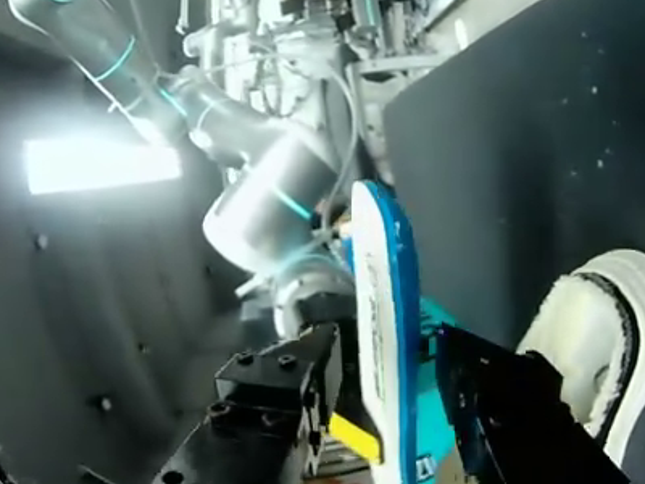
The distance between the camera and the point at column 392, row 0 comes out to 1.8 m.
Between the point at column 376, row 333 and the point at column 155, row 7, the object deeper in the scene is the point at column 155, row 7.
Looking through the camera, the point at column 295, row 18 is about 3.1 m away.
The range from the camera to the point at column 629, row 286 is 0.1 m.
The picture puts the point at column 268, row 331 at a depth of 2.0 m.
The distance of the point at column 155, row 7 from the point at column 495, row 158 is about 4.9 m.
distance from the point at column 295, row 18 to the point at column 392, row 0 is roughly 1.7 m
